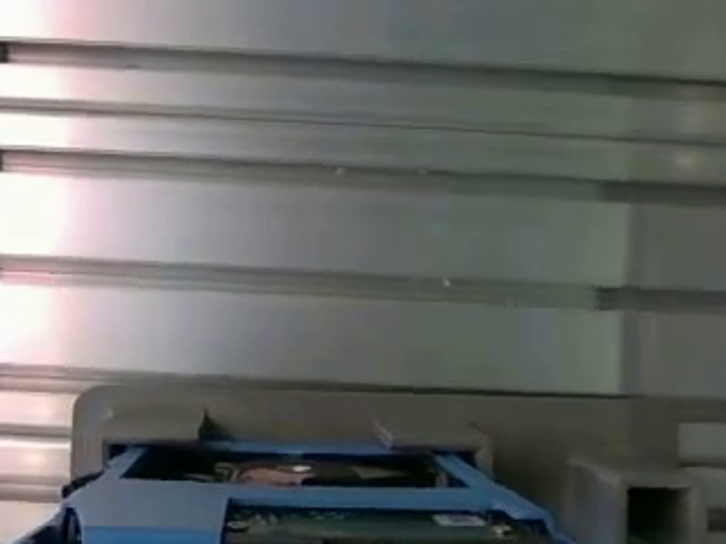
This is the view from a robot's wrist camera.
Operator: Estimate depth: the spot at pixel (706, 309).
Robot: Approximately 346 millimetres.
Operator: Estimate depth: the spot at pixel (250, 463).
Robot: Approximately 272 millimetres.
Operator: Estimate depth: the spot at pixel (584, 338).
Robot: Approximately 338 millimetres.
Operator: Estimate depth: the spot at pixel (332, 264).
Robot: Approximately 329 millimetres.
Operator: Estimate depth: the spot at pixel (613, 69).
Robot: Approximately 344 millimetres.
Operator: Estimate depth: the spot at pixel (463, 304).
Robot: Approximately 333 millimetres.
